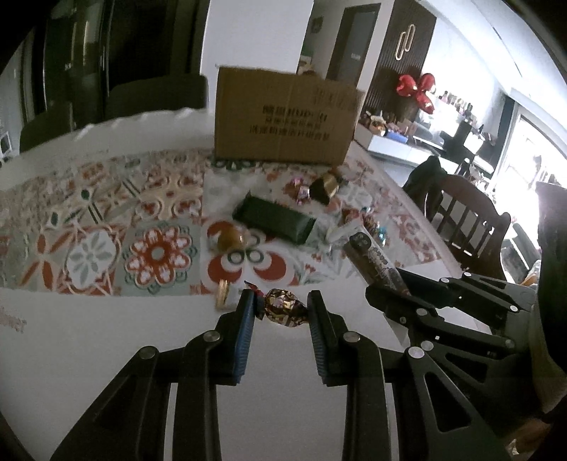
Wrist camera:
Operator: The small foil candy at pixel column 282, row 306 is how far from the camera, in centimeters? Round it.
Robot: 11 centimeters
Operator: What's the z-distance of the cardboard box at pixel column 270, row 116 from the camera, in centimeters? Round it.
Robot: 28 centimeters
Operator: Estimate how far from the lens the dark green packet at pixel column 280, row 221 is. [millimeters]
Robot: 242 millimeters
